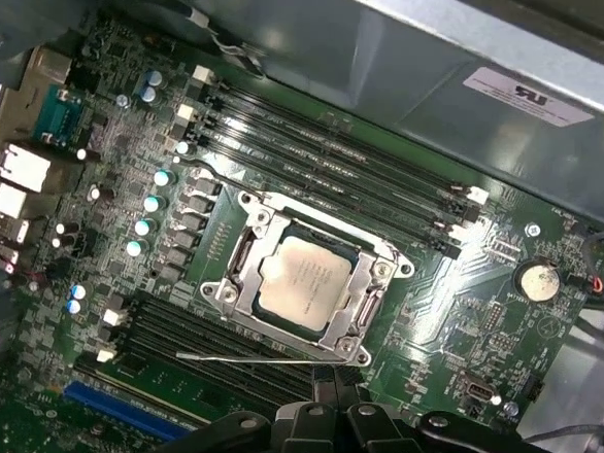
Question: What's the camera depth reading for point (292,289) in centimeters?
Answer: 21.9

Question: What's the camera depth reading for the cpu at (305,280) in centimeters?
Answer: 21.8

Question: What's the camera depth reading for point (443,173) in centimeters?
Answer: 21.4

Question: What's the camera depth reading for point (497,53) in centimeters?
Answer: 6.7

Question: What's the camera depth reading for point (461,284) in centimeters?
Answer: 22.1

